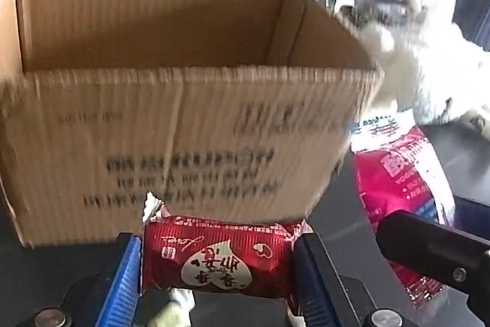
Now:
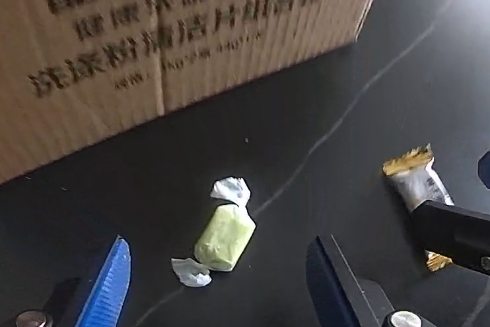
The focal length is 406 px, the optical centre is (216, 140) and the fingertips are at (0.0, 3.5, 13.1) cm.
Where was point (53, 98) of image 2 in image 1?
[92, 211]
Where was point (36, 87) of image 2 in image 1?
[85, 203]
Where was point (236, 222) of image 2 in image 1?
[178, 317]
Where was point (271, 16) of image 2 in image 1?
[239, 196]
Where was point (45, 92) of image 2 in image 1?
[89, 207]
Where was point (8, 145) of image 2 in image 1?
[56, 226]
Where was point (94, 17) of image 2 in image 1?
[130, 179]
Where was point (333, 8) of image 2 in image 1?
[287, 197]
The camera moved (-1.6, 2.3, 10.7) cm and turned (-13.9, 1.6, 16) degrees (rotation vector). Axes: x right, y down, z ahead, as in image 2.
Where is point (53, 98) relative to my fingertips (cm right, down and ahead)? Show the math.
In image 1: (92, 211)
Lens distortion: too large to triangulate
Estimated depth: about 15.2 cm
Right of the camera: about -6.5 cm
Down from the camera: about -1.7 cm
From the fingertips = (right, down, depth) - fingertips = (-6.5, -1.7, 15.2) - (0.0, 3.5, 13.1) = (-6.5, -5.2, 2.1) cm
Is that point where the fingertips would close? no
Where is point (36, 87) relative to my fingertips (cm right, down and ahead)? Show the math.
In image 1: (85, 203)
Lens distortion: too large to triangulate
Estimated depth: about 14.2 cm
Right of the camera: about -6.8 cm
Down from the camera: about -2.0 cm
From the fingertips = (right, down, depth) - fingertips = (-6.8, -2.0, 14.2) - (0.0, 3.5, 13.1) = (-6.8, -5.5, 1.1) cm
Is that point where the fingertips would close? no
